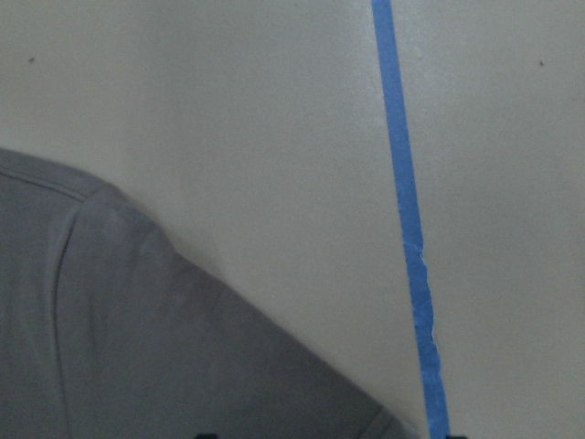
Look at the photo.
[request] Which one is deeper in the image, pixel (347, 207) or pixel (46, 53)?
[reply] Pixel (46, 53).
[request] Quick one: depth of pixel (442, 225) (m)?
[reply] 0.218 m.
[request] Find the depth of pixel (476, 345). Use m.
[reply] 0.208 m.
